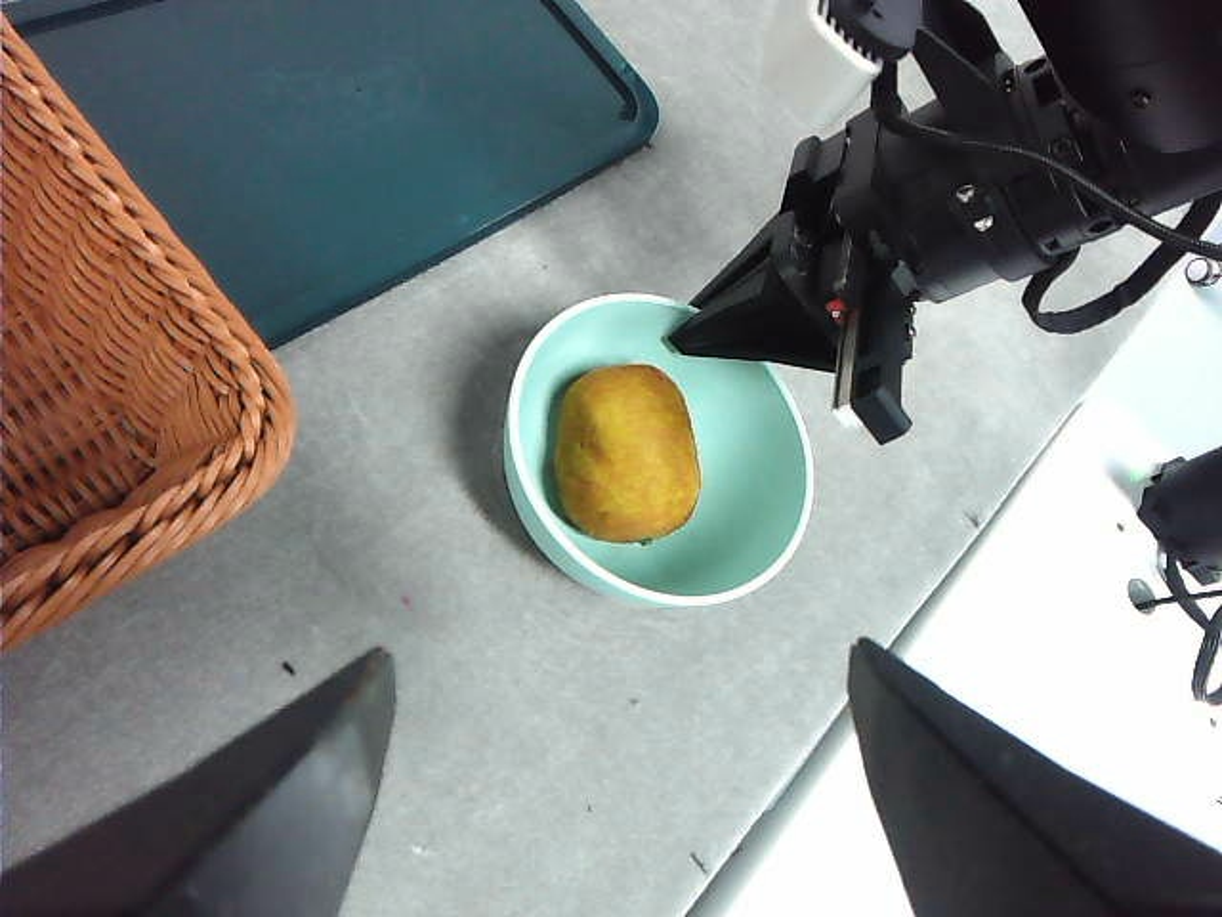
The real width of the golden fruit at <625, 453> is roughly 6 cm.
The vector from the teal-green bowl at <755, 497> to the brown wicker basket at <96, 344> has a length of 24 cm.
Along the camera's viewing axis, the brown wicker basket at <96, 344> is 28 cm out.
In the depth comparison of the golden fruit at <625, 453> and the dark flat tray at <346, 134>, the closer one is the golden fruit.
